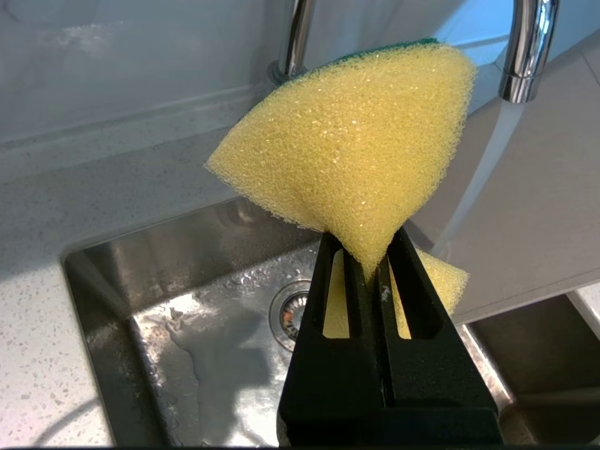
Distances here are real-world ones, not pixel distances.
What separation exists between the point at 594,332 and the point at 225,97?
1.515 feet

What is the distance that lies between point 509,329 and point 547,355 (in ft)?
0.17

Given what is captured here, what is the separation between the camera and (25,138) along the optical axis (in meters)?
0.41

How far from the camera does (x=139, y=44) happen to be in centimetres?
37.5

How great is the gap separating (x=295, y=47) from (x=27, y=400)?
35.1cm

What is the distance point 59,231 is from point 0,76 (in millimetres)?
140

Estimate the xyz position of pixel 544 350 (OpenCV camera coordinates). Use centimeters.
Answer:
(28.5, 14.7, 44.5)

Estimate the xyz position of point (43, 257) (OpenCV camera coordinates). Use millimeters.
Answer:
(-236, 30, 389)

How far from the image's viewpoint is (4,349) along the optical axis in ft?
1.16

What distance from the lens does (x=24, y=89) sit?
372 mm

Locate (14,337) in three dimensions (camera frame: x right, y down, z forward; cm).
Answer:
(-24.1, 9.6, 35.7)

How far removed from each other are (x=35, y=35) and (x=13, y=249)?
19.0 cm

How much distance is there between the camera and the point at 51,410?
0.33 meters

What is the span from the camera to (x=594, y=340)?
0.39 metres

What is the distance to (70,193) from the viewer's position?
422mm

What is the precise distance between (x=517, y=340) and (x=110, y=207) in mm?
488

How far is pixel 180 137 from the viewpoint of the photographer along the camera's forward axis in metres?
0.46

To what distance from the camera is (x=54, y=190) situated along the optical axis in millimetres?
421
